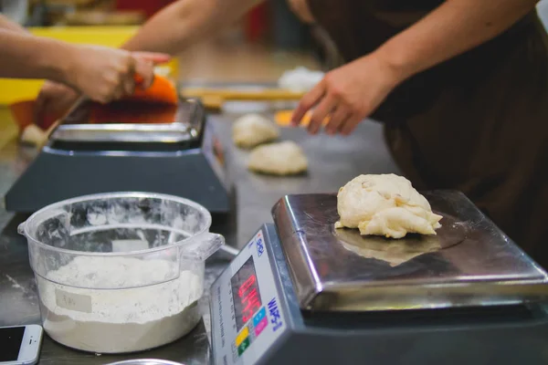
[request] how long is the metal tray at (130, 131) actually, not in the image
A) 0.2ft B) 0.3ft C) 0.7ft D) 1.6ft
[reply] C
[request] How long is the dough on metal tray at (384, 207) physically?
A) 0.2ft B) 0.4ft
[reply] B
[request] Across, is the clear plastic bowl bigger than 1ft?
A) No B) Yes
[reply] A
[request] Let me know the length of the second dough piece at (279, 159).
A) 0.3ft B) 0.6ft
[reply] A
